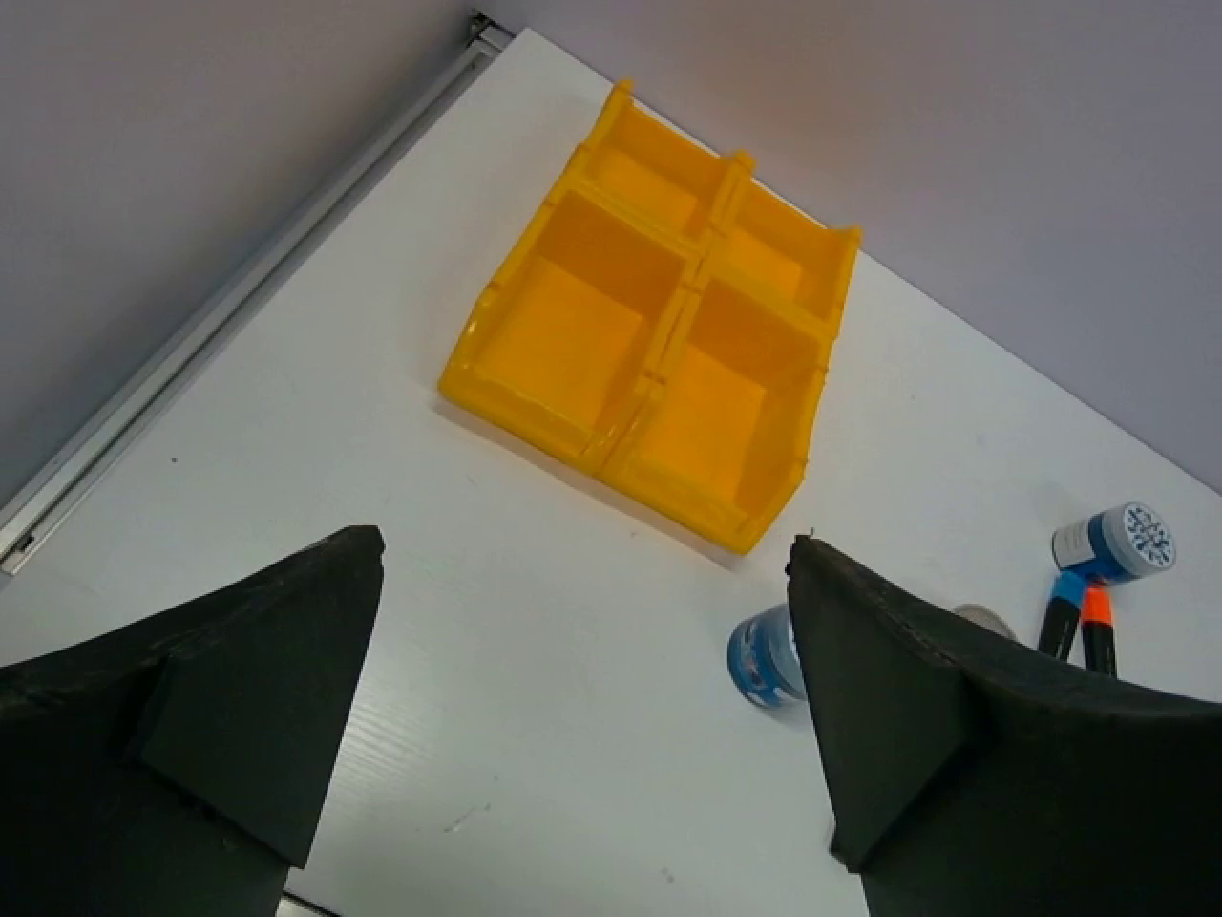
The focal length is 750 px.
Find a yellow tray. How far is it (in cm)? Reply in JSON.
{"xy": [669, 329], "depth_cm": 51.3}
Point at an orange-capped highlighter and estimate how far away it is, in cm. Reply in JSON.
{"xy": [1096, 616], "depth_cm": 65.5}
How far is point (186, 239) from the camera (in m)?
0.45
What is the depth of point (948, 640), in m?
0.09
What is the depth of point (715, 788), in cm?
47.1
